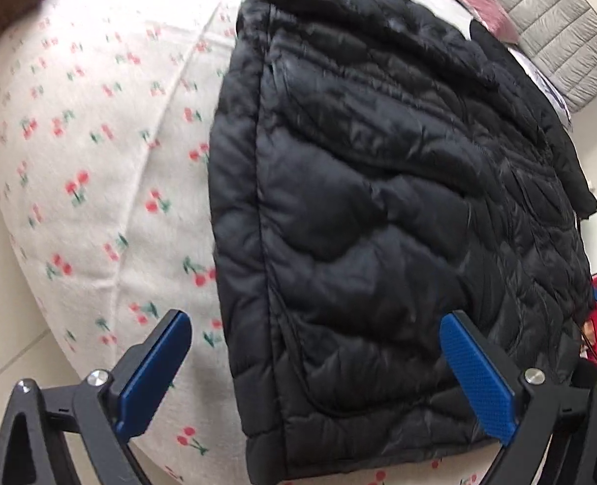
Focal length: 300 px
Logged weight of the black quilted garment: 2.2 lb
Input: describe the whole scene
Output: A black quilted puffer garment is spread out on a white surface covered in small red cherries with green leaves. Two dark gripper jaws with blue pads reach in from the bottom corners. Pale floor tiles show at the lower left, and there is some grey quilted fabric at the top right.
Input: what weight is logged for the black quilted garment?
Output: Its logged weight is 2.2 lb.
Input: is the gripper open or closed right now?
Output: The gripper is open, with its two jaws spread wide apart.
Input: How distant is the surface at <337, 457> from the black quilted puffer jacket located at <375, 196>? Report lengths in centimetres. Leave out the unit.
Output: 13.8
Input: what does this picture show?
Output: A black quilted jacket lying on a white cloth with a red cherry print, with a gripper's two blue-padded jaws in the foreground.
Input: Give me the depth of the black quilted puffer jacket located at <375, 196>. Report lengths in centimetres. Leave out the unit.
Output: 16.1
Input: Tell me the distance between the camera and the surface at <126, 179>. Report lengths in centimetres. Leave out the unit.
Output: 13.5
